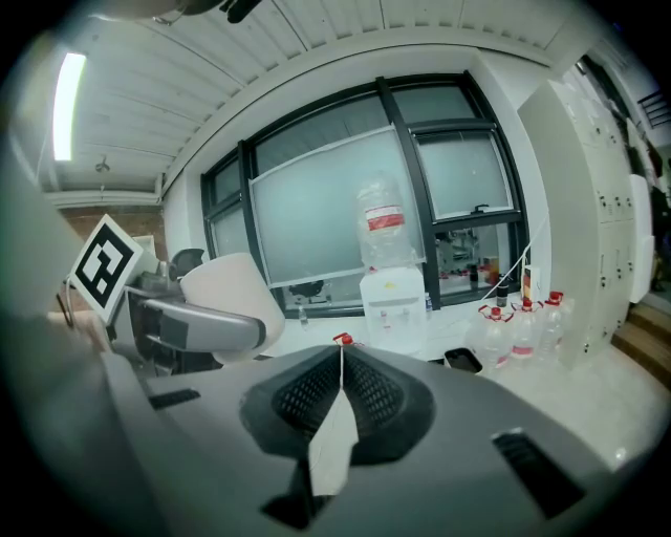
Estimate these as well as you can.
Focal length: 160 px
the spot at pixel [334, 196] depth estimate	131.9 cm
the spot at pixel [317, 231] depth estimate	142.5 cm
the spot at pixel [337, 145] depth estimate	121.7 cm
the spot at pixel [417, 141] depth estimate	100.1 cm
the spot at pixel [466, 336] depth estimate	85.5 cm
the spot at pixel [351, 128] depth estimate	121.7 cm
